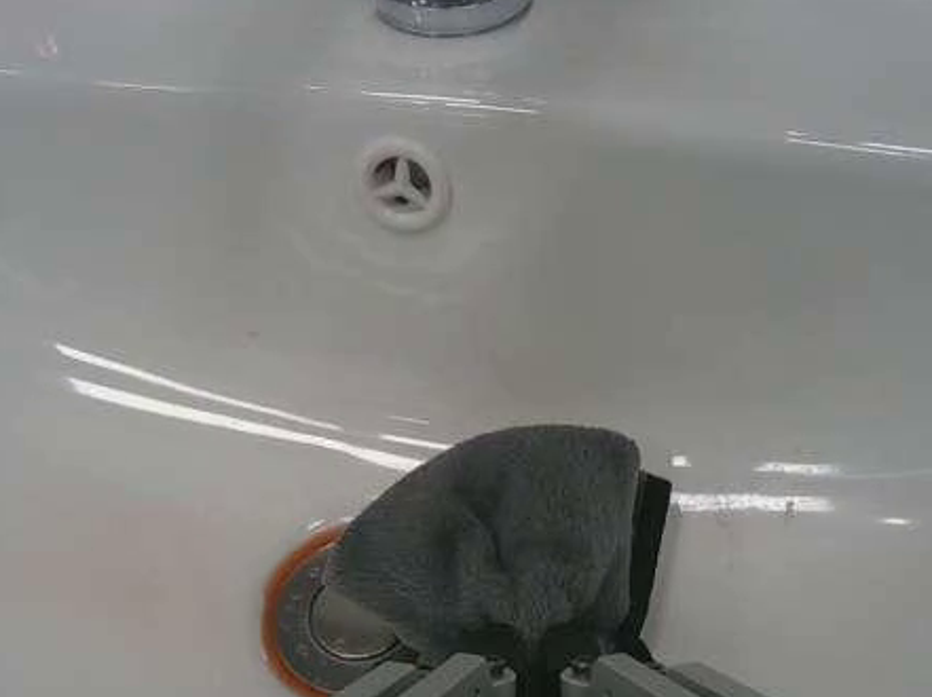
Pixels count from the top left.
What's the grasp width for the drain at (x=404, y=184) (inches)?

1.1 in

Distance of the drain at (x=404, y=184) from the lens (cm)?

24.4 cm

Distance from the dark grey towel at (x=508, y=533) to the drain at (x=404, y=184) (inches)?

4.3 in

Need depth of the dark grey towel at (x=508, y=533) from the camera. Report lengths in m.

0.206 m

